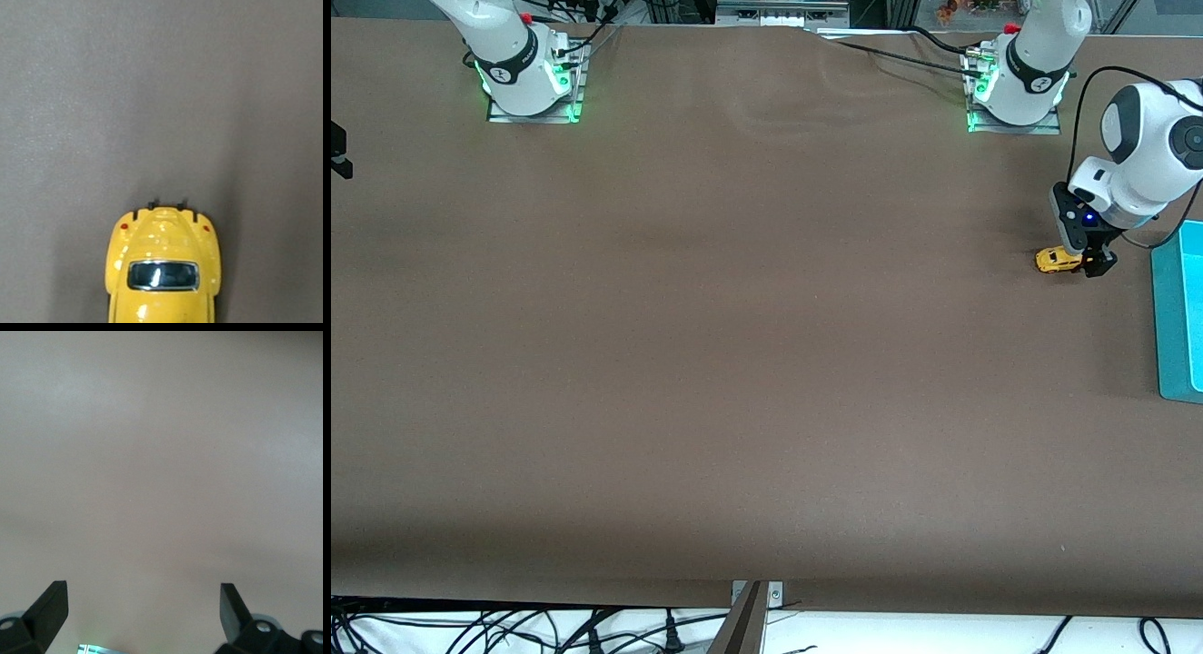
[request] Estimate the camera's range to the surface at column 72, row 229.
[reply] 7.4 inches
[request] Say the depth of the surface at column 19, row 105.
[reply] 7.2 inches
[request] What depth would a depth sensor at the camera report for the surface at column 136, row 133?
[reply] 7.2 inches
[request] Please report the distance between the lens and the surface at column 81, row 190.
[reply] 7.3 inches
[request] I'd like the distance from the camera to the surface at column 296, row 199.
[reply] 7.3 inches
